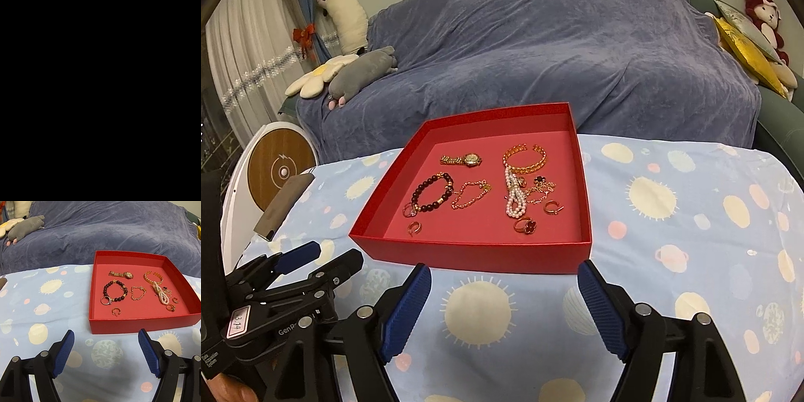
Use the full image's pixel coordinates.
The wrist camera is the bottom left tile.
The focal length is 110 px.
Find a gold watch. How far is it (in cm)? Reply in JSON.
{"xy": [121, 274], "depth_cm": 30.1}
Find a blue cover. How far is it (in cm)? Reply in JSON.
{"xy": [102, 229], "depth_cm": 66.1}
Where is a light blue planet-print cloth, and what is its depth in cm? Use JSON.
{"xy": [44, 319], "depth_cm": 19.9}
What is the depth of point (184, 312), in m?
0.222
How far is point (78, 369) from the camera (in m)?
0.147
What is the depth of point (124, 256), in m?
0.320
